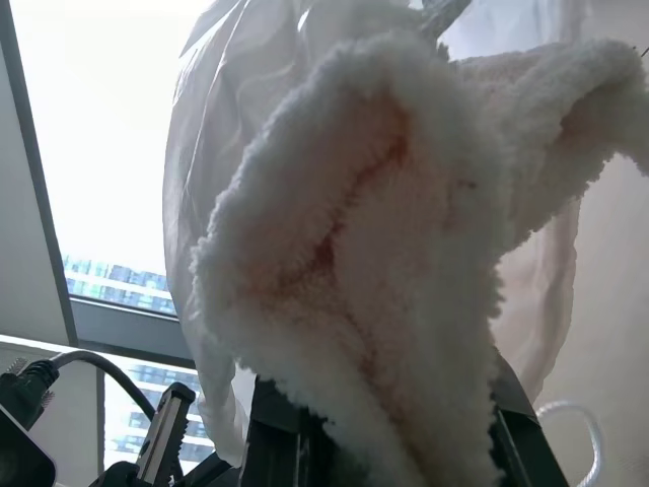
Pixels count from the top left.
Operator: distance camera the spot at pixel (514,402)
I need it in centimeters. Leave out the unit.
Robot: 6.6
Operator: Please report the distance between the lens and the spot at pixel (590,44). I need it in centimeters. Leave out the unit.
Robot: 6.1
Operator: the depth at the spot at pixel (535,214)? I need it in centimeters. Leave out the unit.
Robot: 6.9
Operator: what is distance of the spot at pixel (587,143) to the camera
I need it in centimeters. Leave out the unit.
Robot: 6.7
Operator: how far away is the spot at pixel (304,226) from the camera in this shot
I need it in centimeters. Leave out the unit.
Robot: 6.0
